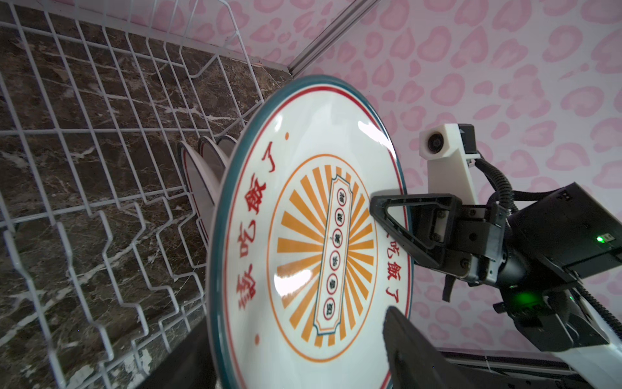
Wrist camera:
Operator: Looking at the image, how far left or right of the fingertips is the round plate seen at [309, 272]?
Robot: Right by 5 mm.
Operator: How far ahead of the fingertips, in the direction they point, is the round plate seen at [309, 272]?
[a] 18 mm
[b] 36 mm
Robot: [b] 36 mm
